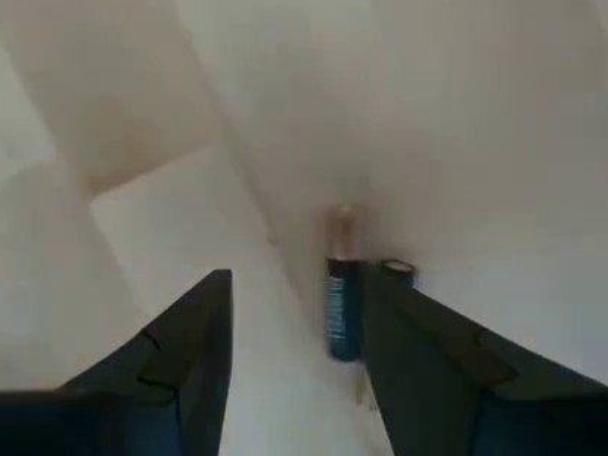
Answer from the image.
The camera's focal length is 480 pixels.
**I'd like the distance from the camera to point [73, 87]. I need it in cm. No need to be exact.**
13 centimetres

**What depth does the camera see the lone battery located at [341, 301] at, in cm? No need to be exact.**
15 centimetres

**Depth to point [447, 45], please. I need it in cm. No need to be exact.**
14 centimetres

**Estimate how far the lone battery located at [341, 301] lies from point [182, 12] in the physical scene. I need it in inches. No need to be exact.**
4 inches

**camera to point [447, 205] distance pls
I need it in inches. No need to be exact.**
6 inches

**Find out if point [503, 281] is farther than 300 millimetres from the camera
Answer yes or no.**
no

